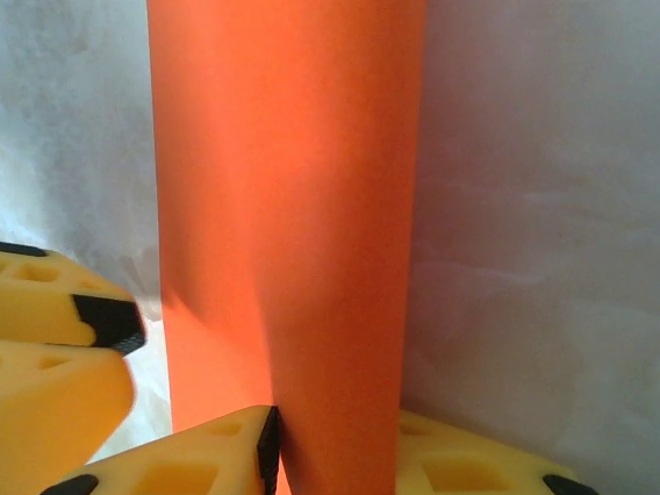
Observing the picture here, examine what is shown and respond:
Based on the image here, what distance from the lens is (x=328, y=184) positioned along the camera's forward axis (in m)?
0.067

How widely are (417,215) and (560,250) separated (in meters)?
0.023

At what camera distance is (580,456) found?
0.234 feet

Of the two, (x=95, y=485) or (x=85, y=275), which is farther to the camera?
(x=85, y=275)

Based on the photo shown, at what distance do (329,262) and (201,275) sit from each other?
55 millimetres

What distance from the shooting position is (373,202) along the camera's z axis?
6.2 centimetres

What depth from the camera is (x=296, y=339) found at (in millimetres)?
78

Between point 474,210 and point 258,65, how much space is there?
0.142 feet

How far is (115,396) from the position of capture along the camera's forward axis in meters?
0.097

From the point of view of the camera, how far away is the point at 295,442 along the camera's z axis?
0.082 meters

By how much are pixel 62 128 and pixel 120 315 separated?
0.080 metres

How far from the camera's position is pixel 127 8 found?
0.389ft

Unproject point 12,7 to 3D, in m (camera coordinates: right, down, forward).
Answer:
(-0.114, -0.086, 0.161)

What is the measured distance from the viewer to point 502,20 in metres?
0.065

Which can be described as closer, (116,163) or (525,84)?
(525,84)

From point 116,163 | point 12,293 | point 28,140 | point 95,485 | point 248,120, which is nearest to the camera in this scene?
point 95,485

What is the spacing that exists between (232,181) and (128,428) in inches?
5.49

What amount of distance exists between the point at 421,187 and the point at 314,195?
0.020 meters

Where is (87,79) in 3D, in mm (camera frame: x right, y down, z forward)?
(-75, -52, 139)

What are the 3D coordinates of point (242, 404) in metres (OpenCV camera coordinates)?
(-0.020, 0.036, 0.103)

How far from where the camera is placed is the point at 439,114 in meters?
0.073

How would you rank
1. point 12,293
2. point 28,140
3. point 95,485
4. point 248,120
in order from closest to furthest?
point 95,485
point 248,120
point 12,293
point 28,140

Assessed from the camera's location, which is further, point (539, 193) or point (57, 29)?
point (57, 29)
